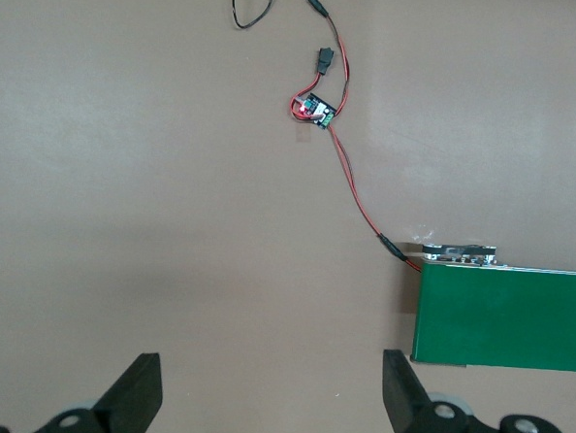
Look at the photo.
closer to camera: the long dark green conveyor belt at x=513, y=316 or the spot at x=69, y=403?

The long dark green conveyor belt at x=513, y=316

closer to camera: the spot at x=77, y=417 or the spot at x=216, y=5?

The spot at x=77, y=417

Would the spot at x=16, y=147 be more than 40 centimetres from the camera in this shot? Answer yes or no.

Yes

